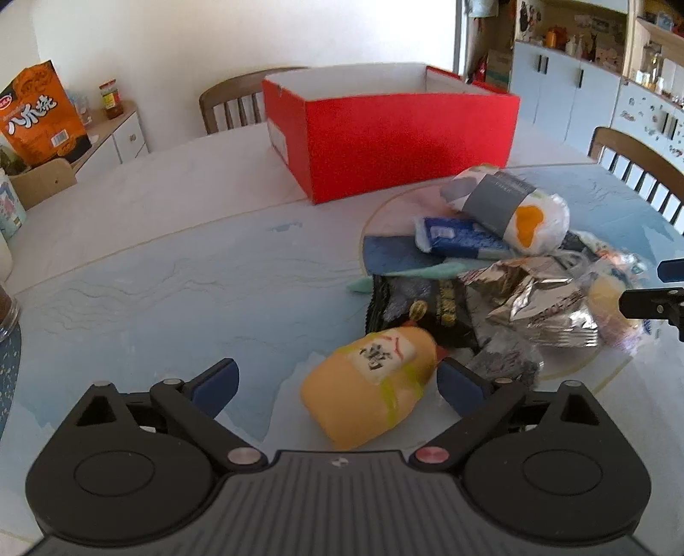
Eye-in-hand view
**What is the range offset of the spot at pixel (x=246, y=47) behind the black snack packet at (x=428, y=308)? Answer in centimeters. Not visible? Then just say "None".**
The spot at pixel (x=246, y=47) sits 68.6 cm further back.

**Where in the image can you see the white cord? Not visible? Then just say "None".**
None

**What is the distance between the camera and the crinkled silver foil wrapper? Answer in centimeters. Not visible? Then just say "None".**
Depth: 17.2 cm.

